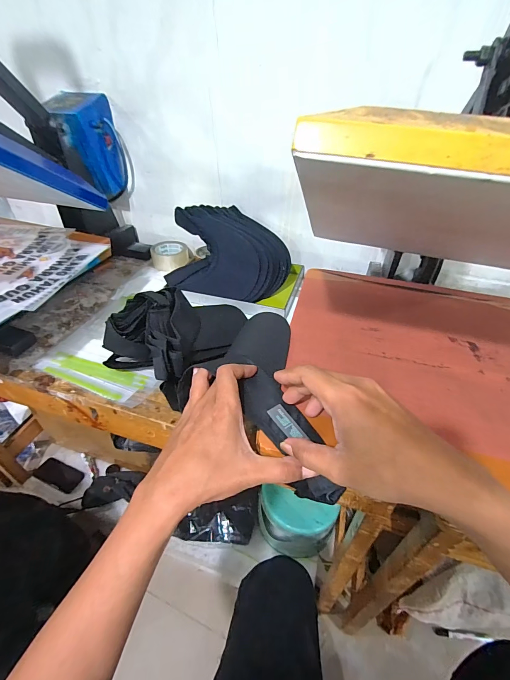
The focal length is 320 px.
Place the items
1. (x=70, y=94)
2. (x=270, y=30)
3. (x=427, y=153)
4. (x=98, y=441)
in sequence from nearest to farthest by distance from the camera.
(x=427, y=153)
(x=270, y=30)
(x=70, y=94)
(x=98, y=441)

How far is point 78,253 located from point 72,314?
161 millimetres

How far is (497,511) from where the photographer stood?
0.208m

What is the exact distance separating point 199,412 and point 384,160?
0.273 metres

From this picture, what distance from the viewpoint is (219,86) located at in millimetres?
663

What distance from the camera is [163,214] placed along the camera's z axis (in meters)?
0.900

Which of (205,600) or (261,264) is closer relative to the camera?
(261,264)

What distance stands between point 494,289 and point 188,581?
1.118 meters

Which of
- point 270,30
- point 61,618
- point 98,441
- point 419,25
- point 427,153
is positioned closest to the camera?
point 427,153

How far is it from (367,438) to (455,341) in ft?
0.957

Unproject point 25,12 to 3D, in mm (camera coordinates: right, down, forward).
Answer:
(-475, -677, 666)

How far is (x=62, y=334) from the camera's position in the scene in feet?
2.205

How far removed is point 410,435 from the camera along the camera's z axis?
0.768 feet

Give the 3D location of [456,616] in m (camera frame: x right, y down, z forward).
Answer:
(0.505, 0.693, 0.806)

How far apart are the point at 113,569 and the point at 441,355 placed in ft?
1.408

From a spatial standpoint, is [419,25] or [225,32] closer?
[419,25]

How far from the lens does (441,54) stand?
53.1 cm

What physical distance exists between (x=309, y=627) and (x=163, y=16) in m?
1.131

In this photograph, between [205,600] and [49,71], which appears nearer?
[49,71]

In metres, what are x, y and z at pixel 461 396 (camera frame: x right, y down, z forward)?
(0.239, 0.065, 0.372)

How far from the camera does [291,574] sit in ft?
1.895

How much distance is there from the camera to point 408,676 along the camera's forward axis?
0.832 m

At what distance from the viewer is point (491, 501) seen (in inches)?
8.32
